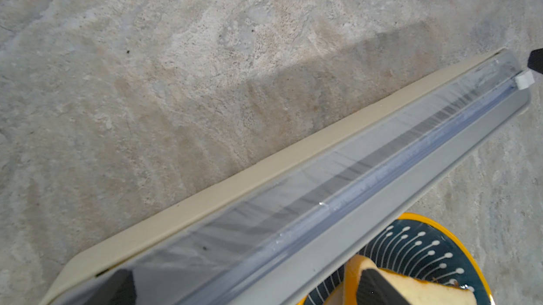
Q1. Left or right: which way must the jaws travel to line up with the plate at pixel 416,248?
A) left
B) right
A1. B

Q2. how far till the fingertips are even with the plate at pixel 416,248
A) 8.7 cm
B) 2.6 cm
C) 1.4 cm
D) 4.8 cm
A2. A

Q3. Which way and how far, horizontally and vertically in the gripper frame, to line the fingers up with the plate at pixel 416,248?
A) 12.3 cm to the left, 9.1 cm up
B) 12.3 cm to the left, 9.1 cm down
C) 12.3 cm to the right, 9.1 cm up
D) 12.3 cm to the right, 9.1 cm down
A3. D

